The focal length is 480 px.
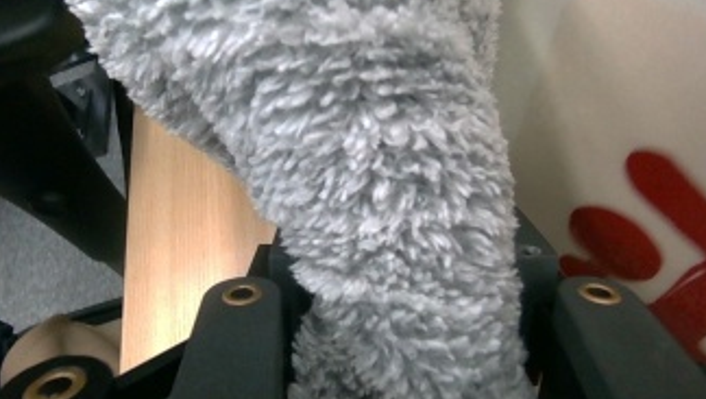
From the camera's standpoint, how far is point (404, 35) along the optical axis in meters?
0.064

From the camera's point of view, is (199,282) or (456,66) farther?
(199,282)

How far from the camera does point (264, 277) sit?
0.277 feet

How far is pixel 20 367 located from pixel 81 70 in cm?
134.2

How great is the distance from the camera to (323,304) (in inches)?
2.85

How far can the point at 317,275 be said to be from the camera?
2.85 inches

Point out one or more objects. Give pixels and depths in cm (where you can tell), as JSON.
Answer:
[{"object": "cloth", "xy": [362, 97], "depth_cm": 6.6}, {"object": "board", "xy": [659, 151]}]

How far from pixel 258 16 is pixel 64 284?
119.0cm

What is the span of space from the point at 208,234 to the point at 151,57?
18.1 centimetres

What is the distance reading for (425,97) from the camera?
0.067 meters

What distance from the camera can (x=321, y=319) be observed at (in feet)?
0.242

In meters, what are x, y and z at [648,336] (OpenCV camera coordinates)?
(0.039, 0.018, 0.062)

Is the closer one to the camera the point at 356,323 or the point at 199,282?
the point at 356,323

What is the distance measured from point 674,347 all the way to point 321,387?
0.049 meters

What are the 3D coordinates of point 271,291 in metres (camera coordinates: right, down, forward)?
(-0.013, 0.015, 0.076)

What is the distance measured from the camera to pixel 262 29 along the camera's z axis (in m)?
0.063

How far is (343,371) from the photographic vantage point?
72mm
